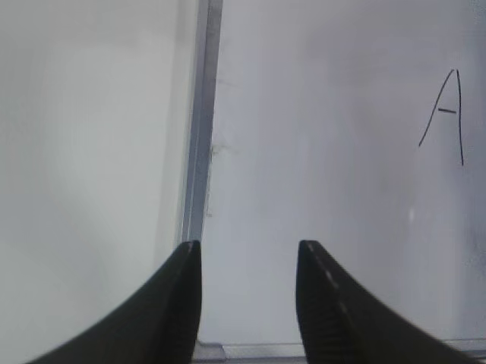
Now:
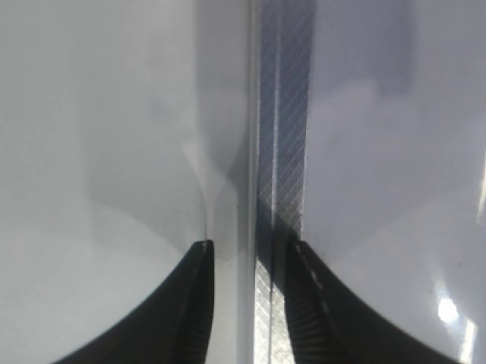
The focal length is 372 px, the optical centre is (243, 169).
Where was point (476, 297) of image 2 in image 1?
[292, 93]
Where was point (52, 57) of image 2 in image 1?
out of view
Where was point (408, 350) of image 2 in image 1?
on the gripper
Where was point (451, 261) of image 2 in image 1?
[277, 70]
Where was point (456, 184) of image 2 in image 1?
[277, 32]
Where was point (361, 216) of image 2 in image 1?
[232, 37]
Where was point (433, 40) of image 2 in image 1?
out of view
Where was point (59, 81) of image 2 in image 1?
out of view
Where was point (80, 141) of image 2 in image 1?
out of view
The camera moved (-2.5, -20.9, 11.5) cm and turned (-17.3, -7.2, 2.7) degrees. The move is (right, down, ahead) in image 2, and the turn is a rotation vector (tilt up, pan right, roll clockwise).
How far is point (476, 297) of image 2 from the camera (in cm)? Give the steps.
In image 1: (292, 93)
Lens distortion: small
Without the rotation = (292, 93) rotated by (17.3, 7.2, -2.7) degrees = (343, -44)
Parallax in y = -44 − 297 = -341 px
Pixels from centre = -44 − 169 = -213 px
Depth = (focal length × move down − pixels from centre × move ahead) / parallax = (372 × (-20.9) − (-213) × 11.5) / (-341) = (-7774.8 − (-2449.5)) / (-341) = -5325.3 / (-341) = 15.6 cm
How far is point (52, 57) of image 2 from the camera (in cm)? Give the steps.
In image 1: out of view, so can't triangulate
Estimated depth ≈ 11.2 cm
